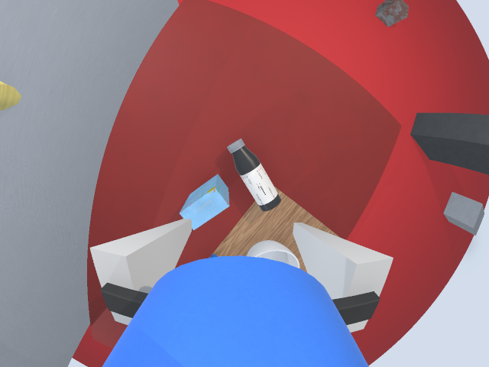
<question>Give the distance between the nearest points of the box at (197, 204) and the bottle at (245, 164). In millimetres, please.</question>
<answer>33 millimetres.</answer>
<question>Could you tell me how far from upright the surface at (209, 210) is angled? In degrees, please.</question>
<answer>90°.</answer>
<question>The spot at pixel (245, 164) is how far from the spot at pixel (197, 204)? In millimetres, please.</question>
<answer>109 millimetres.</answer>
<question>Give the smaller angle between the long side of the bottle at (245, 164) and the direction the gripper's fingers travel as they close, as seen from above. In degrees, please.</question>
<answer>57°.</answer>
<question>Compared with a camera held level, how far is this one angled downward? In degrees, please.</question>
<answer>75°.</answer>
